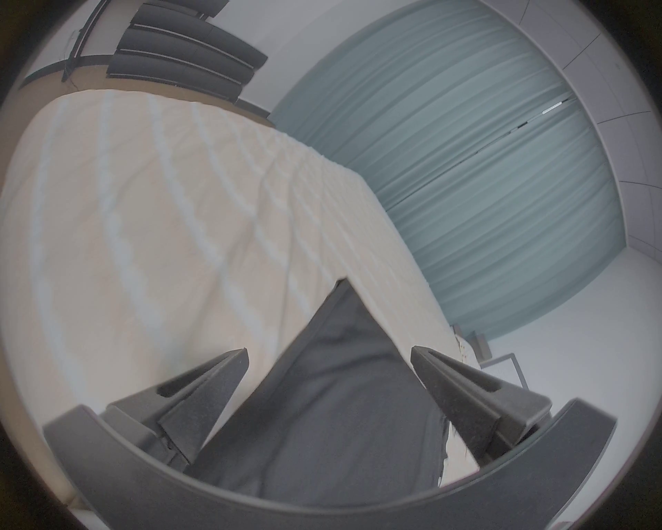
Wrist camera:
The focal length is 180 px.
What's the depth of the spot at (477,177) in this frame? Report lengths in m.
Depth: 1.048m.

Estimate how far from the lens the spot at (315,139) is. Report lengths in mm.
The depth is 1483mm.

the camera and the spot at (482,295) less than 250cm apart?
yes

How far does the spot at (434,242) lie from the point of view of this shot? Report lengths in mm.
The depth is 1345mm.

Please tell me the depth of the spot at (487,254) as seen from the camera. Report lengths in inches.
It's about 46.6in away.

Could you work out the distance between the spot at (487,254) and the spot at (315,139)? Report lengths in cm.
Roughly 184.9cm.

